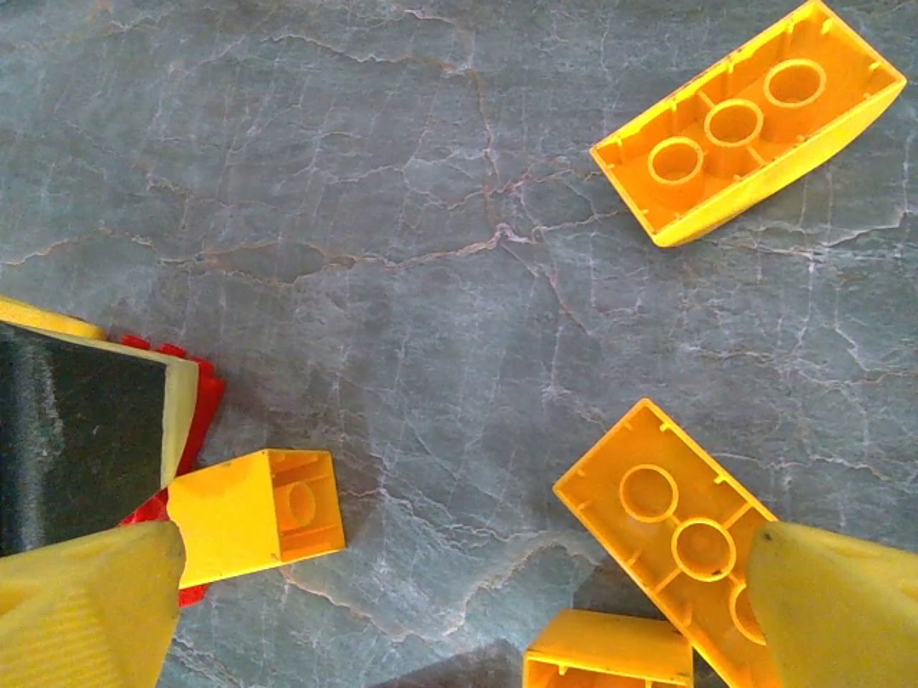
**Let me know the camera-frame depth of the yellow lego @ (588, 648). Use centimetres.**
about 11.4 cm

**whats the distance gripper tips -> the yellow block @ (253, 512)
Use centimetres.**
about 8.6 cm

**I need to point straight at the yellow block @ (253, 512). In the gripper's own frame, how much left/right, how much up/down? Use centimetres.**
left by 5.9 cm; down by 3.8 cm

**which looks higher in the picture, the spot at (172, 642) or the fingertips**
the fingertips

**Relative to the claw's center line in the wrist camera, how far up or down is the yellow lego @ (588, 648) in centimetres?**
down by 3.5 cm

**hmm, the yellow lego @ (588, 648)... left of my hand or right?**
right

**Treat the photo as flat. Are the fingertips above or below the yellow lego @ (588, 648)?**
above

